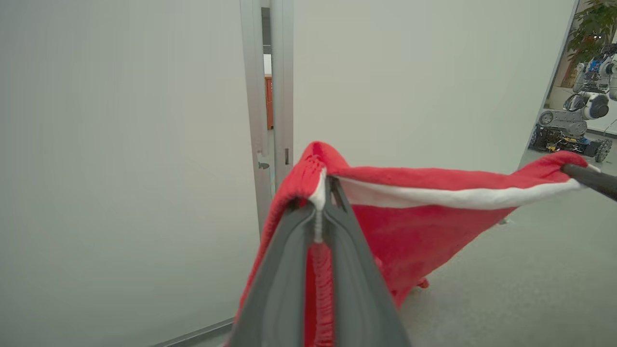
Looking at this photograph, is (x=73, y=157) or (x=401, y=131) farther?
(x=401, y=131)

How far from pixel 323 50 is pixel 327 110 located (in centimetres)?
10.7

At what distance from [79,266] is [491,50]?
1019mm

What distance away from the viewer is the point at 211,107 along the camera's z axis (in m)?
0.379

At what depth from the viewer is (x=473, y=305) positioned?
30.5 cm

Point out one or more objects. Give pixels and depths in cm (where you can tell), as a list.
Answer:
- garment (415,226)
- pale wall (120,144): 34.6 cm

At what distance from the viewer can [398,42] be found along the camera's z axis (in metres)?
0.475

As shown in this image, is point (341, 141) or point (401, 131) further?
point (401, 131)

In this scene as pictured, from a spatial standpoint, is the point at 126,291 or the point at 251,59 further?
the point at 126,291

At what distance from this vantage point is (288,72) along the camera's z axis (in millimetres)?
409

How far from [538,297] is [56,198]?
718mm

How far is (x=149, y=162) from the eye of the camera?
370mm

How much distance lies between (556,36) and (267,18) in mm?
948

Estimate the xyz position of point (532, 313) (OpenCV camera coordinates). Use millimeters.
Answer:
(295, 193, 289)

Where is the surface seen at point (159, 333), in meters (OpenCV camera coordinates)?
(-0.323, 0.364, 0.491)

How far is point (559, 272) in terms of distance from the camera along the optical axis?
35.8 cm

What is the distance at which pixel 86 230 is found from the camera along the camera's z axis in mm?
366

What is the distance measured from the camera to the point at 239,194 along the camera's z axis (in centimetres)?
45.4
